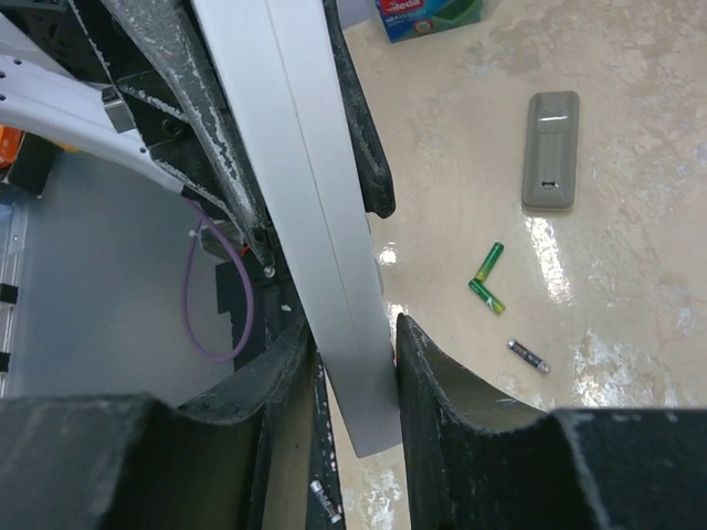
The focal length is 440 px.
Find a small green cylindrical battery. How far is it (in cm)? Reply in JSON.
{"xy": [475, 284], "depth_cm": 43.7}
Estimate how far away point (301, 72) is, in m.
0.073
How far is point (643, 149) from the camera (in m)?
0.424
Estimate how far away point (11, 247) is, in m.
0.728
